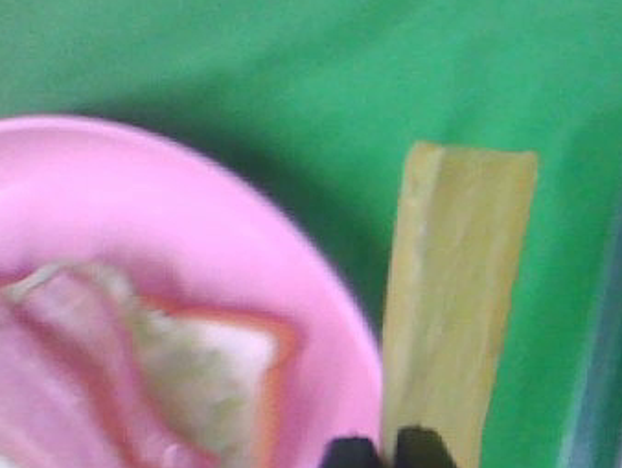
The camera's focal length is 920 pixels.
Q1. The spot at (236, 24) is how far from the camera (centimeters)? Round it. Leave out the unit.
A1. 29

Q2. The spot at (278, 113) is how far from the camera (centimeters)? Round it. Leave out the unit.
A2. 29

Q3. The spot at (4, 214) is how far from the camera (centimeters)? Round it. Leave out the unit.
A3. 30

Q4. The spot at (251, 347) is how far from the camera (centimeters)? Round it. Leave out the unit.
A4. 27

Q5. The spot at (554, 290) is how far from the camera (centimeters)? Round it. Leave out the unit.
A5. 27

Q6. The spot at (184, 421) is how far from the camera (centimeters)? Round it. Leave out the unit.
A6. 27

